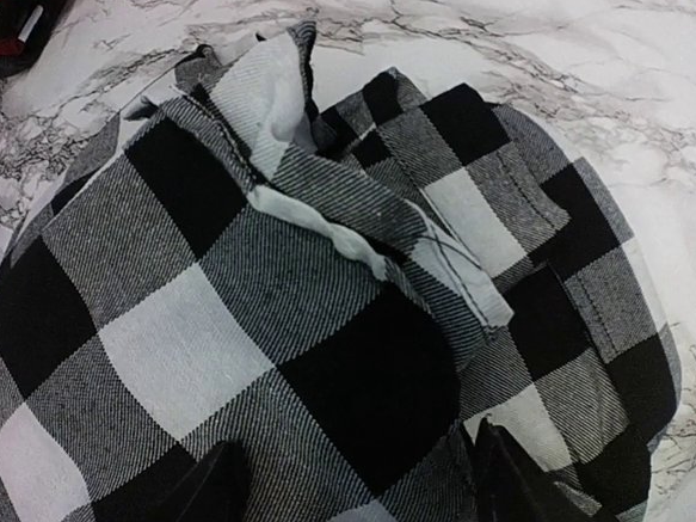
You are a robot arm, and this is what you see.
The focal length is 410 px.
viewer distance to point (172,221): 4.2 inches
which farther point (180,22) or point (566,363): point (180,22)
depth reading for point (613,75): 6.6 inches
farther from lens, point (68,11) or point (193,495): point (68,11)
3D distance between point (172,221) and point (472,412): 4.9 inches
point (472,412) distance to camera: 5.7 inches
